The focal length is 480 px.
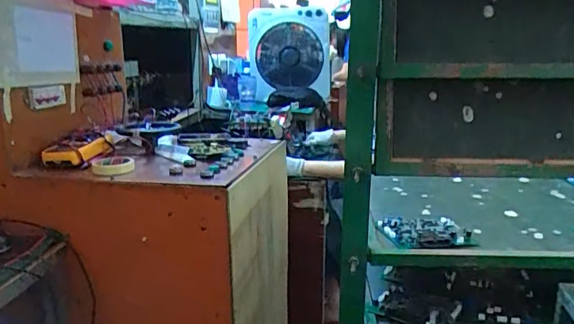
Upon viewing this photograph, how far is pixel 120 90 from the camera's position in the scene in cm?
140.6

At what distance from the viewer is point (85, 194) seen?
1.045 meters

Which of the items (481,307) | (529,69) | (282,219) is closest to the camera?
(529,69)

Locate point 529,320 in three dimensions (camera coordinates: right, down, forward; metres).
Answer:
(0.400, 0.261, 0.789)

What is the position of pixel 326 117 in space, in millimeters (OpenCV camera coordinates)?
(169, -189, 2059)

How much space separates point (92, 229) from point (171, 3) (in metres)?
1.095

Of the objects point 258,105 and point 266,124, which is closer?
point 266,124

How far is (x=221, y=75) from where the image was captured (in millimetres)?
2310

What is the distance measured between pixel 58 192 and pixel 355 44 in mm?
709

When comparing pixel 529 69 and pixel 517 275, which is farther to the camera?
pixel 517 275

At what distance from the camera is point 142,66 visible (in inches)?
80.40

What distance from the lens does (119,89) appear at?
4.589ft

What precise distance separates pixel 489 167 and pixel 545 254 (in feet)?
0.548

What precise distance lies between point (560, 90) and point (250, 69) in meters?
1.908

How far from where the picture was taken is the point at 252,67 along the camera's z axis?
2450 mm

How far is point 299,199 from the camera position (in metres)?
1.544

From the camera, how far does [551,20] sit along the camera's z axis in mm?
752

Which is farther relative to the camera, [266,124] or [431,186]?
[266,124]

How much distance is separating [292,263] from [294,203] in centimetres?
23.4

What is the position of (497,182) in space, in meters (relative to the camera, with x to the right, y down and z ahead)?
(0.467, 0.045, 1.064)

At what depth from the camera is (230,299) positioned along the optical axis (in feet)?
3.203

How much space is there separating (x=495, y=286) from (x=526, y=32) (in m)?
0.462

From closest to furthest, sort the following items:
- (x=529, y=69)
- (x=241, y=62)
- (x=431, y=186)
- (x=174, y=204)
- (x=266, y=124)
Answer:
1. (x=529, y=69)
2. (x=174, y=204)
3. (x=431, y=186)
4. (x=266, y=124)
5. (x=241, y=62)
